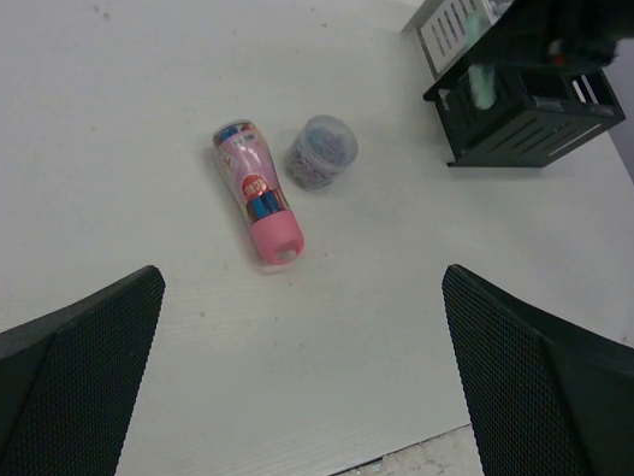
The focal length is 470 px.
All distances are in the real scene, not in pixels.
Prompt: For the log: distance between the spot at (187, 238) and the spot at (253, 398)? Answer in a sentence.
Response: The real-world distance between the spot at (187, 238) and the spot at (253, 398) is approximately 5.7 inches.

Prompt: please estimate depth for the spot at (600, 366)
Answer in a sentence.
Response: The camera sees the spot at (600, 366) at a depth of 2.9 inches.

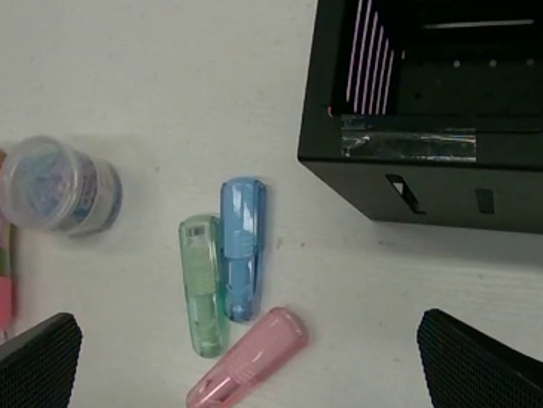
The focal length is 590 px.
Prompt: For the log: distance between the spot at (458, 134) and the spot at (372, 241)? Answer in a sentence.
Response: The real-world distance between the spot at (458, 134) and the spot at (372, 241) is approximately 5.6 inches.

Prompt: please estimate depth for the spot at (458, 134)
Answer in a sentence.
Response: The camera sees the spot at (458, 134) at a depth of 7.6 inches.

